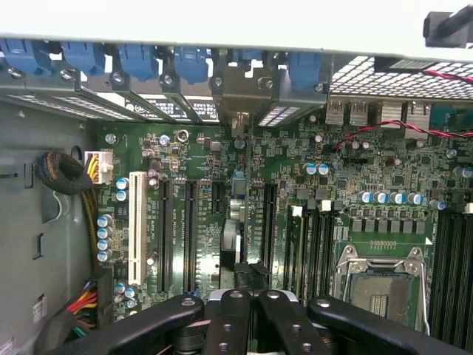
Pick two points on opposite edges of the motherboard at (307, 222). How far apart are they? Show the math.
Actual size ~ 27.1 cm
Endpoints: (101, 214), (436, 227)
Size in the image = sqrt((436 - 101)**2 + (227 - 214)**2) = 335 px
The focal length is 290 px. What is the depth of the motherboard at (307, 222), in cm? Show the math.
Depth = focal length * actual size / size in the image = 290 * 27.1 / 335 = 23.5 cm
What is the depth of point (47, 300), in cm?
18.2
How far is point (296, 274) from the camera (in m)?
0.235
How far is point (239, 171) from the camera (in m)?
0.227
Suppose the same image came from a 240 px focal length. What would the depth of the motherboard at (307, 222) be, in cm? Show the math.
Depth = focal length * actual size / size in the image = 240 * 27.1 / 335 = 19.4 cm
